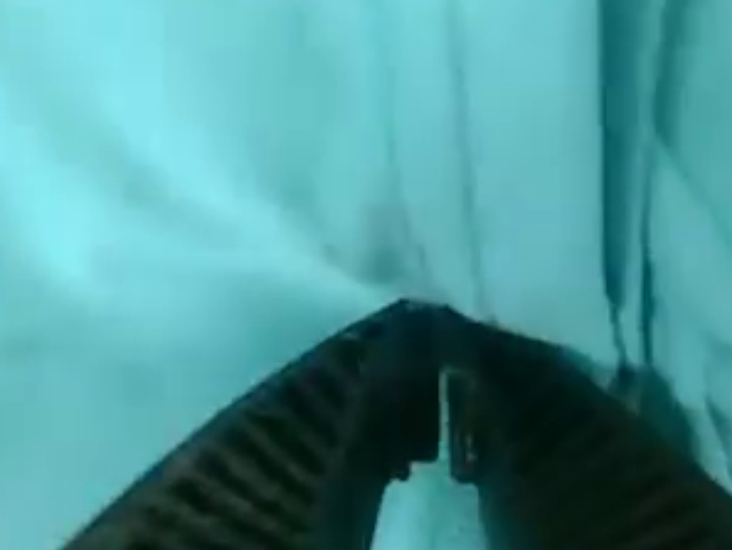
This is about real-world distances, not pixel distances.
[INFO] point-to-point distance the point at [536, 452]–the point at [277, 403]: 3 cm
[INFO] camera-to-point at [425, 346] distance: 13 cm
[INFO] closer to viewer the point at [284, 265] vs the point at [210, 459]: The point at [210, 459]
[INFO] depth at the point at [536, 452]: 11 cm
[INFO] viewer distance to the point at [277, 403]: 12 cm
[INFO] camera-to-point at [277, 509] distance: 10 cm
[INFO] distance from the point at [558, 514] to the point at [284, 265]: 6 cm
